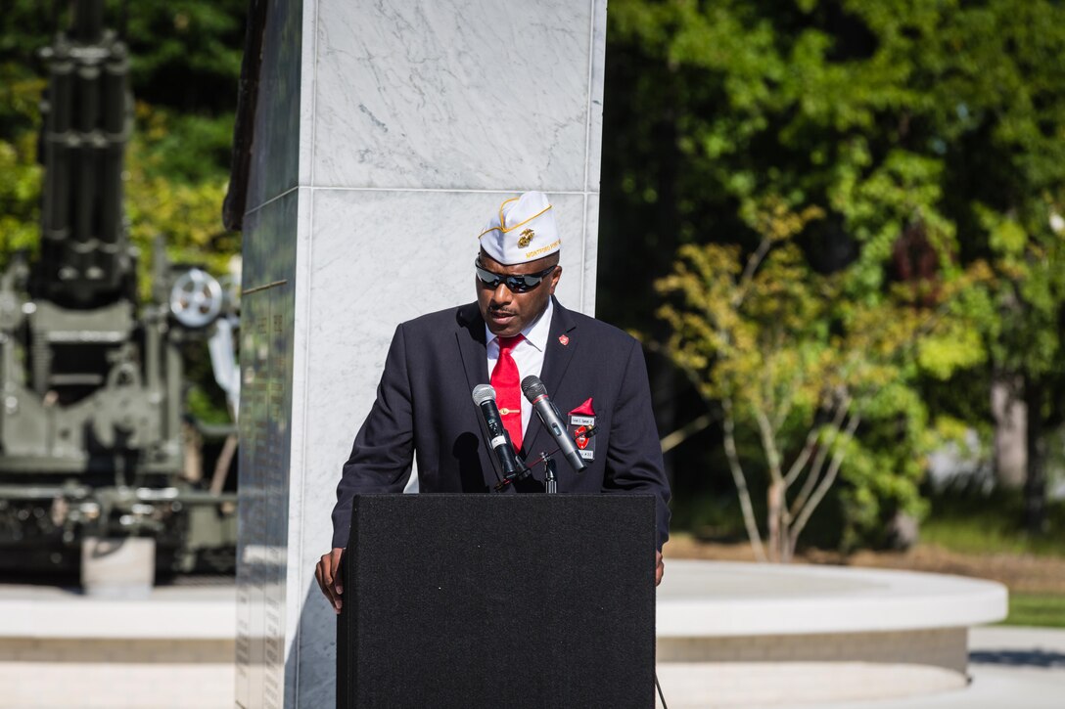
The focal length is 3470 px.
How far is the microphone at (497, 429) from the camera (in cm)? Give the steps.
Opposite edges: (479, 384), (515, 479)
Physical span across the view ≈ 22.9 cm
Span in the image = √((515 − 479)² + (479 − 384)²) = 102 px
Depth = focal length × physical span ÷ span in the image = 3470 × 22.9 ÷ 102 = 779.0 cm
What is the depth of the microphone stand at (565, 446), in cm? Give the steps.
Opposite edges: (488, 433), (597, 433)
Physical span across the view ≈ 25.3 cm
Span in the image = 597 − 488 = 109 px
Depth = focal length × physical span ÷ span in the image = 3470 × 25.3 ÷ 109 = 805.4 cm
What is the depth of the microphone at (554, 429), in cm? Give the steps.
Opposite edges: (526, 377), (585, 469)
Physical span across the view ≈ 24.2 cm
Span in the image = √((585 − 526)² + (469 − 377)²) = 109 px
Depth = focal length × physical span ÷ span in the image = 3470 × 24.2 ÷ 109 = 770.4 cm
